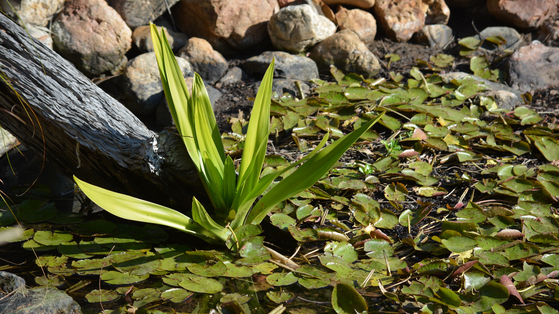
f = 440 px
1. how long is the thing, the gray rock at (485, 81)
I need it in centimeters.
~26.6 cm
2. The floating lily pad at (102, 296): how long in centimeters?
~5.4 cm
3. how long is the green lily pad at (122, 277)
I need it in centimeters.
~7.6 cm
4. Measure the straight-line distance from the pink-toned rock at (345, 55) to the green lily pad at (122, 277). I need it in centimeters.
~109.5 cm
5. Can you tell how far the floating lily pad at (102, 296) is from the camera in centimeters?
~68.6 cm
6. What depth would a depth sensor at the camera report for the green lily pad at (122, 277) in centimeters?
~71.0 cm
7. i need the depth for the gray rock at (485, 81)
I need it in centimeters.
~140.9 cm
